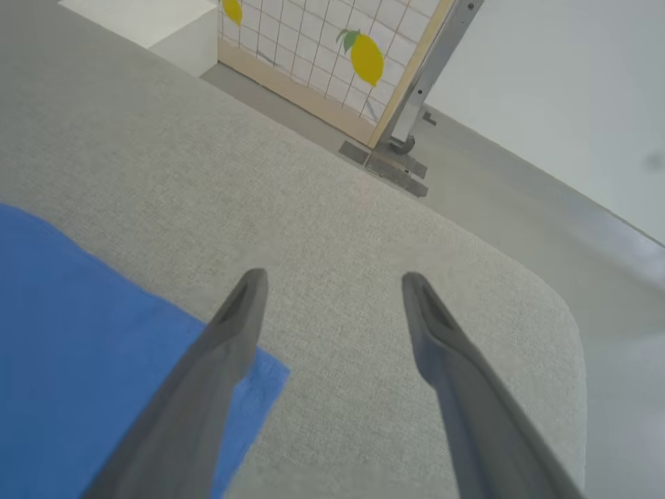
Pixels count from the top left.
distance camera to pixel x=206, y=21: 79 cm
distance camera to pixel x=192, y=371: 7 cm
distance camera to pixel x=419, y=388: 27 cm
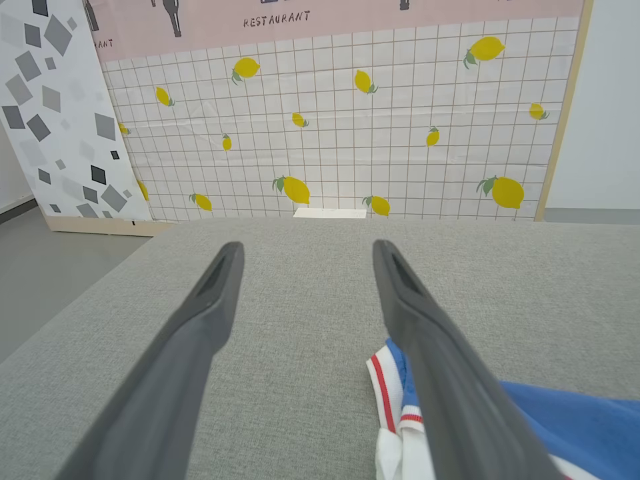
distance camera to pixel x=323, y=139: 93 cm
distance camera to pixel x=29, y=88: 100 cm
distance camera to pixel x=189, y=278: 38 cm
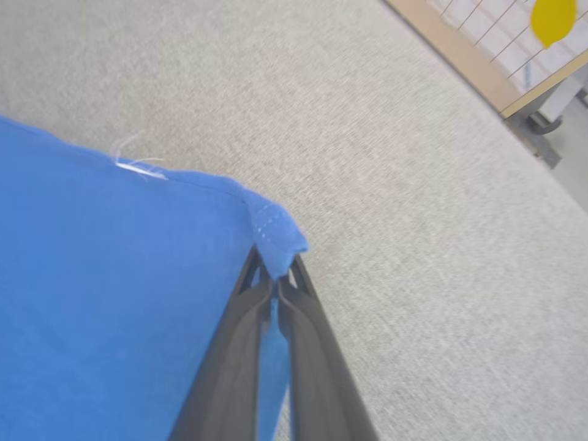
distance camera to pixel x=219, y=24: 22 cm
distance camera to pixel x=235, y=227: 17 cm
distance camera to pixel x=143, y=71: 20 cm
